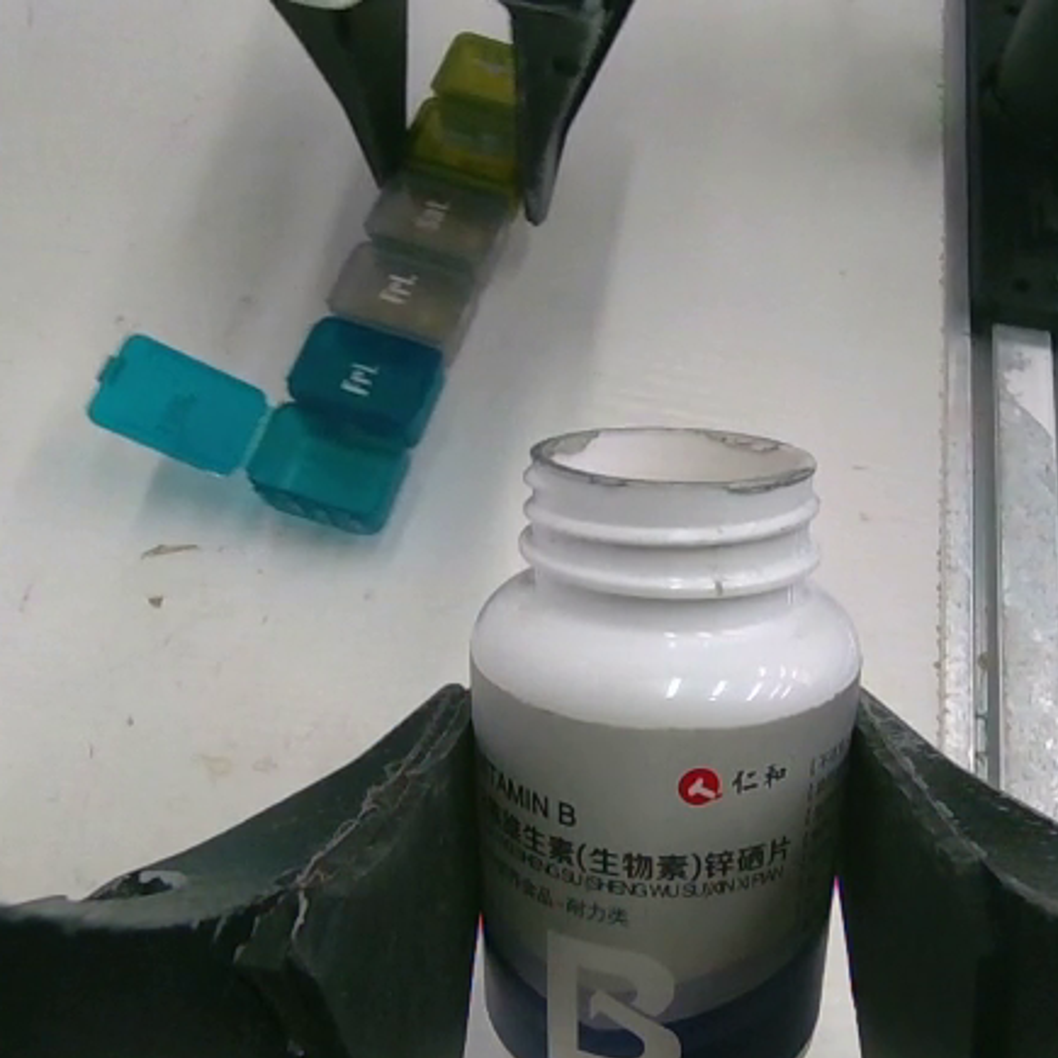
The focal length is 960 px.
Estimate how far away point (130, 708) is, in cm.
26.3
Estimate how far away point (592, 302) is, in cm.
32.4
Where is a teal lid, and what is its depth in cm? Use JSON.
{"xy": [164, 400], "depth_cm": 24.9}
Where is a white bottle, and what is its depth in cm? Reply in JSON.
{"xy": [667, 691], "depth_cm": 10.3}
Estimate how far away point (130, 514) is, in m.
0.283
